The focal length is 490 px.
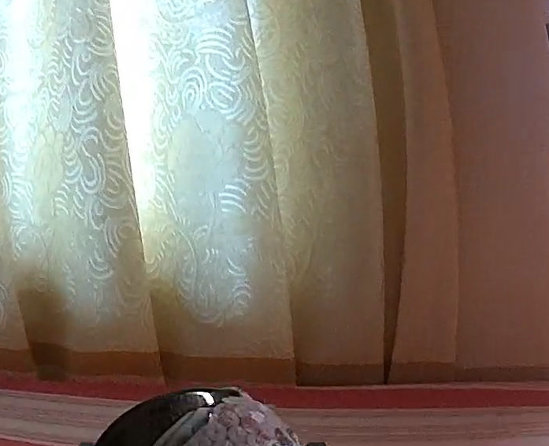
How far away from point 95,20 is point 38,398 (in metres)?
0.429

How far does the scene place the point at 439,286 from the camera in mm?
524

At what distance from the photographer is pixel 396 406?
468 millimetres

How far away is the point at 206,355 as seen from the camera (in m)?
0.530

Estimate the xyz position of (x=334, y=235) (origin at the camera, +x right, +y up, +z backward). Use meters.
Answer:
(0.066, -0.012, -0.530)

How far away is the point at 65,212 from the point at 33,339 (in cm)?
16.6

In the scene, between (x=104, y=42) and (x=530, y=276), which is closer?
(x=104, y=42)

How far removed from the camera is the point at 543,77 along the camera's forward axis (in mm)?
513

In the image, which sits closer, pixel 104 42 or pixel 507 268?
pixel 104 42

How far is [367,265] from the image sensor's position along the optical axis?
526mm

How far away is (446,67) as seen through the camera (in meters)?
0.509

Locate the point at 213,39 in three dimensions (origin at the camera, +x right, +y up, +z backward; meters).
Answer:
(-0.059, 0.201, -0.495)

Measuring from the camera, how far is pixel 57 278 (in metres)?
0.525

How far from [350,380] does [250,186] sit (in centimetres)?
24.9

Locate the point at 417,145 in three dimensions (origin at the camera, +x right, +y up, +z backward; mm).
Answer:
(154, 88, -505)

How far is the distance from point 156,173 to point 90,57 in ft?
0.503

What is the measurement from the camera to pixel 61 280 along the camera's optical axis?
0.520 metres

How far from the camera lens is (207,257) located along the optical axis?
20.41 inches

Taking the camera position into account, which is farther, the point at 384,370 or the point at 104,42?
the point at 384,370

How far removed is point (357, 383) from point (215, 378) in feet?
0.546

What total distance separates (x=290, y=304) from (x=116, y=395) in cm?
21.7
